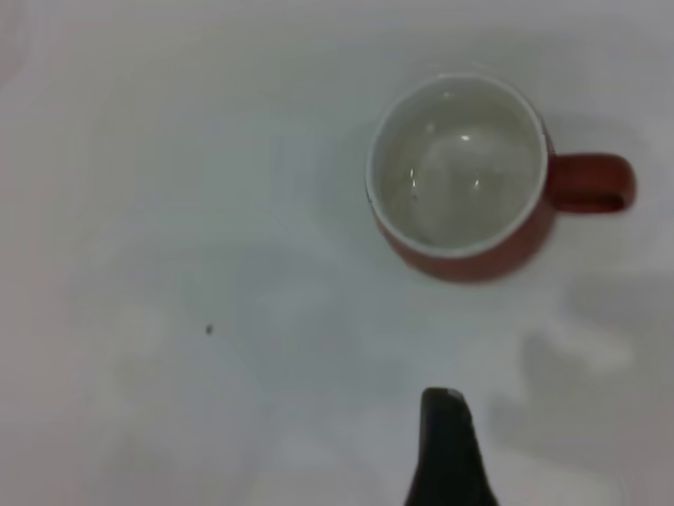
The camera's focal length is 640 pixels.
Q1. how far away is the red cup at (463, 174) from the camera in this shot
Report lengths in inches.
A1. 13.6 inches

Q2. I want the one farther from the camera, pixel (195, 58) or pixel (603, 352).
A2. pixel (195, 58)

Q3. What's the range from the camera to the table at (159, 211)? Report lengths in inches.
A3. 15.7 inches

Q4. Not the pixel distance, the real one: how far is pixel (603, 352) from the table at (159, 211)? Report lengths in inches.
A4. 10.4 inches

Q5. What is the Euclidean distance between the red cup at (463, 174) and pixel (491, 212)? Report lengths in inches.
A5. 1.0 inches

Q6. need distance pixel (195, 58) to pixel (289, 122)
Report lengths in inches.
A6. 3.1 inches

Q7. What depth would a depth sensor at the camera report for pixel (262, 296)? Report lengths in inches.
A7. 14.6 inches

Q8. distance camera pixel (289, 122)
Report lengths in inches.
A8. 15.1 inches

